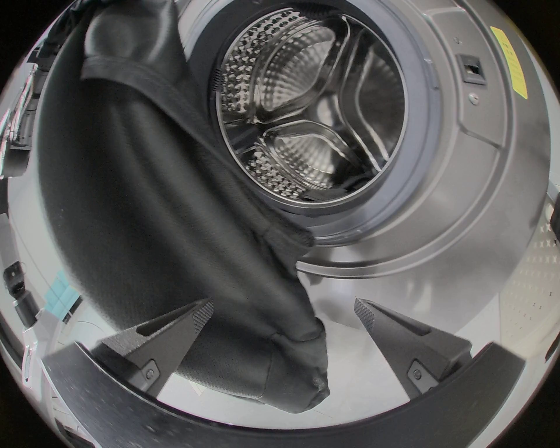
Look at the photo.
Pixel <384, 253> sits 17 centimeters from the camera.
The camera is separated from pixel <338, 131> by 34 centimeters.
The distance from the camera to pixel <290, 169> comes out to 51 centimeters.
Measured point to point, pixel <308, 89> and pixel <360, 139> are 19 centimeters apart.
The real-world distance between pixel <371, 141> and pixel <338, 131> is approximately 9 centimeters.
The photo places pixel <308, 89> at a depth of 30 centimeters.
